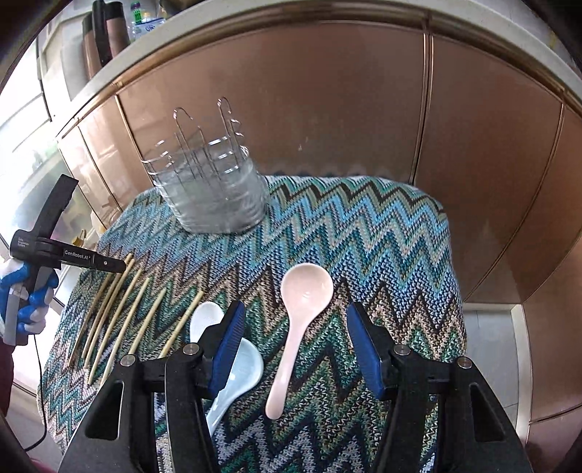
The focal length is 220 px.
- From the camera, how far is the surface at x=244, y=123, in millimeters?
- Looking through the camera, the surface at x=244, y=123 is about 321 millimeters away.
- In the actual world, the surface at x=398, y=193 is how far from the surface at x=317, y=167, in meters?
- Measured point to point, the surface at x=398, y=193 and the surface at x=317, y=167 are 0.142 meters apart.
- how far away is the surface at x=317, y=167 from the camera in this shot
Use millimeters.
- The surface at x=317, y=167 appears at a camera distance of 362 millimeters.
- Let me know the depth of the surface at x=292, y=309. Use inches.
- The estimated depth of the surface at x=292, y=309 from the camera is 8.3 inches.
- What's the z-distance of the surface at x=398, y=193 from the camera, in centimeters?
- The surface at x=398, y=193 sits 29.9 centimeters from the camera.
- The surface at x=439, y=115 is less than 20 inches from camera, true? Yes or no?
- Yes
